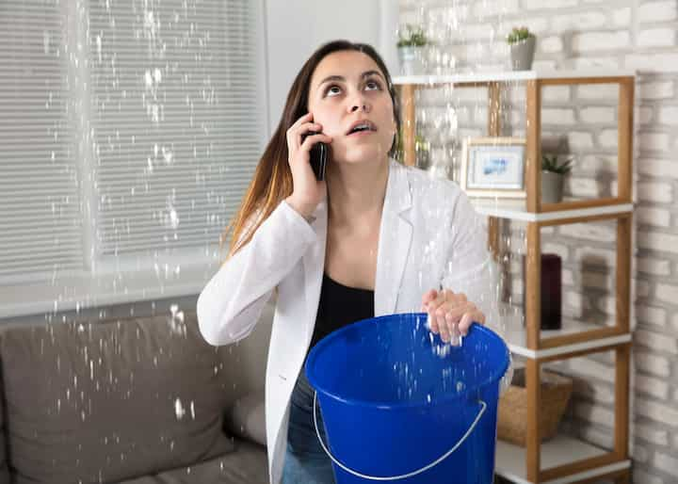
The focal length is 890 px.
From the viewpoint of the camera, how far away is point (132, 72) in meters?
2.99

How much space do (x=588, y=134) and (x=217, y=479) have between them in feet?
4.89

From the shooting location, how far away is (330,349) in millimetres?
1418

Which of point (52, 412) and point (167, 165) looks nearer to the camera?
point (52, 412)

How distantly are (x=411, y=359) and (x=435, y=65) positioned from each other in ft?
6.09

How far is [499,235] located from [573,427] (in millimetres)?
670

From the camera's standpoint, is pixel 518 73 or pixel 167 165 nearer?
pixel 518 73

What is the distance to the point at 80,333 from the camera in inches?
104

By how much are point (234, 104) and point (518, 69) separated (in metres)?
1.09

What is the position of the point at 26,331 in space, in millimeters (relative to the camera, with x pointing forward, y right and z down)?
(2578, -908, 262)

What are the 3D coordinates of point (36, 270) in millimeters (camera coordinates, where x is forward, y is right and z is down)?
(2879, -984, 93)

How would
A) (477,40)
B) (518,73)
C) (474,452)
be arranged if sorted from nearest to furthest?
(474,452)
(518,73)
(477,40)

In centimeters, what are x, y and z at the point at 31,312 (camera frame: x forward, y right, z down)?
(278, -97, 22)

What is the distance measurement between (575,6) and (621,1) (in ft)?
0.54

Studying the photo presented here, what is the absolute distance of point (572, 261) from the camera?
9.04 feet

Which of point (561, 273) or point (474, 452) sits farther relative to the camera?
point (561, 273)

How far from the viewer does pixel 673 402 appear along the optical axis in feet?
8.12

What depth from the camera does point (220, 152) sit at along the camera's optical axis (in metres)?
3.21

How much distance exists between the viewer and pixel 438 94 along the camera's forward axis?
10.5 ft

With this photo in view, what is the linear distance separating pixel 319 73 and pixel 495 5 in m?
1.43

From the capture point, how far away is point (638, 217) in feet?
8.30

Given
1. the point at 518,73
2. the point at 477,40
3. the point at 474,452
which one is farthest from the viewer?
the point at 477,40

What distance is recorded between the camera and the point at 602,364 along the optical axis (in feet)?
8.91
